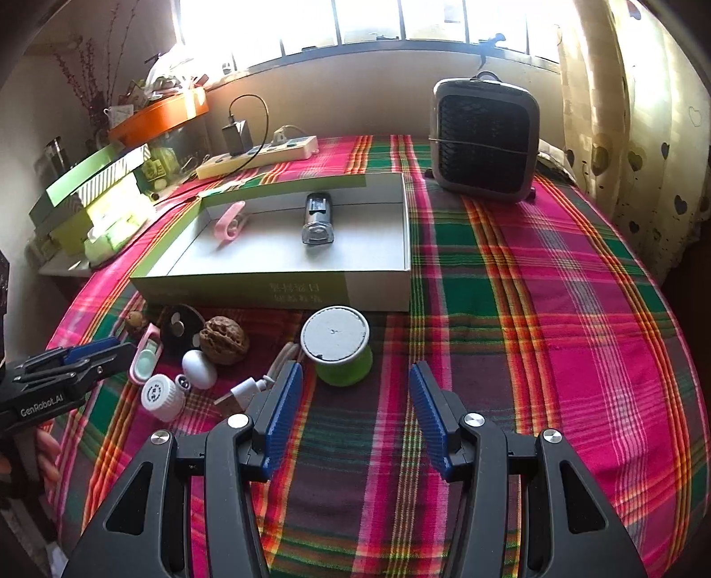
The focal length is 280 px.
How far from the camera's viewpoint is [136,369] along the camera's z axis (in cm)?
14.1

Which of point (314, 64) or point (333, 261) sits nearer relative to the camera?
point (333, 261)

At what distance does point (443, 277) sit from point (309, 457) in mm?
148

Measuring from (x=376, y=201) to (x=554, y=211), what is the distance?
21.3 centimetres

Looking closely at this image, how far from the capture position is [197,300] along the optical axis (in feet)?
0.636

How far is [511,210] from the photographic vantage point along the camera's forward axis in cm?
25.4

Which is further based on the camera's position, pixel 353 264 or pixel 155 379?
pixel 353 264

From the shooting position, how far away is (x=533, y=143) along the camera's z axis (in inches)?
7.84

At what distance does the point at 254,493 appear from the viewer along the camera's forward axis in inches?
4.05

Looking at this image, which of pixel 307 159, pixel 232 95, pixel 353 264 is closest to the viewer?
pixel 353 264

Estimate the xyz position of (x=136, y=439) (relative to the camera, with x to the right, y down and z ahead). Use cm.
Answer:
(-14.8, 10.0, 12.0)

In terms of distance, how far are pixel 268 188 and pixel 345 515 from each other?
0.292m

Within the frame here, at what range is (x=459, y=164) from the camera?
0.827ft

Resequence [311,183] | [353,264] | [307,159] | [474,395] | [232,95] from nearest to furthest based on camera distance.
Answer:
[474,395]
[353,264]
[311,183]
[307,159]
[232,95]

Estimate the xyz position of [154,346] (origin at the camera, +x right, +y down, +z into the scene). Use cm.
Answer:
(-14.8, 4.1, 16.1)

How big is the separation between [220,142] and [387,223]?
627mm

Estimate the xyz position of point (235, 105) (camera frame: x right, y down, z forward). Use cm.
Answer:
(-30.2, -46.7, 53.4)

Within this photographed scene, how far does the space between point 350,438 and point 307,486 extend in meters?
0.033

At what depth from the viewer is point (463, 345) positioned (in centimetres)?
15.2

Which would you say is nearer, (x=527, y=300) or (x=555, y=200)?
(x=527, y=300)

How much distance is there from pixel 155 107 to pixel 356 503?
712mm

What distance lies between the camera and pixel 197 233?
0.283 metres

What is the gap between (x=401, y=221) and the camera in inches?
9.69
